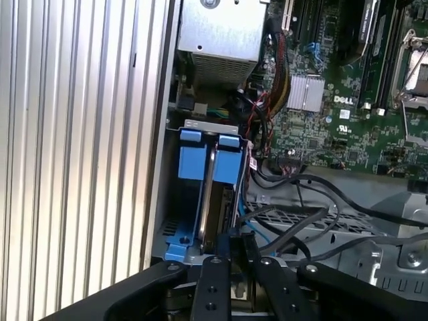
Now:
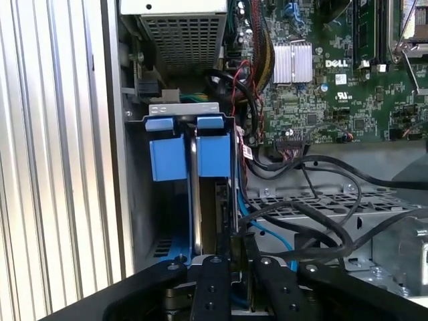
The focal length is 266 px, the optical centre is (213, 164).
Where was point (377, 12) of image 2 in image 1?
[386, 63]
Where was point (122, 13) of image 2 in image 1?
[178, 48]
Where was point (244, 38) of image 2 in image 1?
[268, 64]
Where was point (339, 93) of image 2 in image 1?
[340, 126]
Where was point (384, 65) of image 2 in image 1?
[383, 110]
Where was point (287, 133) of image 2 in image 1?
[290, 152]
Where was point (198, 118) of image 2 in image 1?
[220, 136]
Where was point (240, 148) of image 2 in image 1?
[248, 160]
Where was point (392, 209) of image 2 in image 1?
[362, 232]
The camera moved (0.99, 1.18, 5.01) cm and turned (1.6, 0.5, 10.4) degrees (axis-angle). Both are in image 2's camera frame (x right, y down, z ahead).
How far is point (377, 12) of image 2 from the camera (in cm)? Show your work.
In image 1: (386, 63)
Lens distortion: small
Without the rotation = (386, 63) rotated by (-1.6, -0.5, -10.4) degrees = (361, 43)
Shift in y = 43 − 12 = 31 px
Pixels from centre = 43 − 164 = -121 px
Depth = (focal length × move down − pixels from centre × move ahead) / shift = (266 × 1.18 − (-121) × 5.01) / 31 = (313.88 − (-606.21)) / 31 = 920.09 / 31 = 29.7 cm
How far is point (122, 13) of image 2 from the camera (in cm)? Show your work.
In image 1: (178, 48)
Lens distortion: small
Without the rotation = (178, 48) rotated by (-1.6, -0.5, -10.4) degrees = (157, 65)
Shift in y = 65 − 13 = 52 px
Pixels from centre = 65 − 164 = -99 px
Depth = (focal length × move down − pixels from centre × move ahead) / shift = (266 × 1.18 − (-99) × 5.01) / 52 = (313.88 − (-495.99)) / 52 = 809.87 / 52 = 15.6 cm
